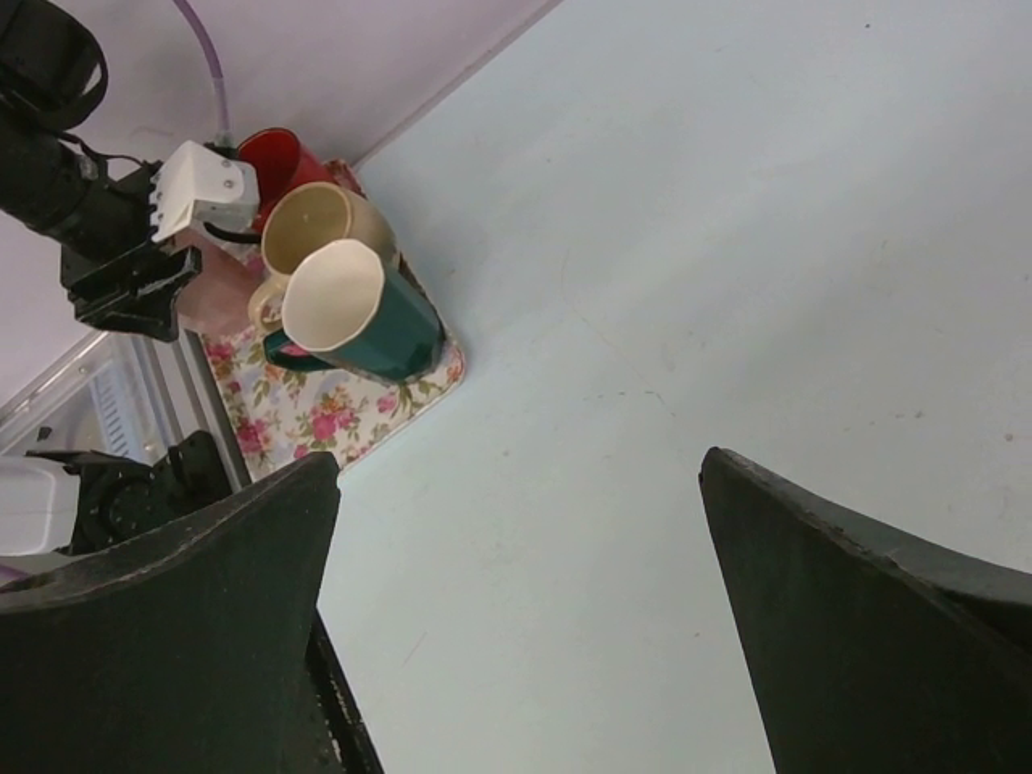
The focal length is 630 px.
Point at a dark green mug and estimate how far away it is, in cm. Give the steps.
Pixel: (352, 313)
Edges: (284, 300), (438, 318)
Apparent size = √((438 − 284)² + (318 − 300)²) = 155 px
Real size ≈ 11.1 cm
Depth = focal length × real size / apparent size = 630 × 11.1 / 155 = 45.1 cm
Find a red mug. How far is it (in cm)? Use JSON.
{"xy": [284, 162], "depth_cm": 57.1}
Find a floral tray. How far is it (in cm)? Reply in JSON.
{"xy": [287, 415], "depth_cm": 55.2}
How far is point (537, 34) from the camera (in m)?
0.590
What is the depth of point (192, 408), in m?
0.599
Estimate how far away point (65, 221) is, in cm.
38.9
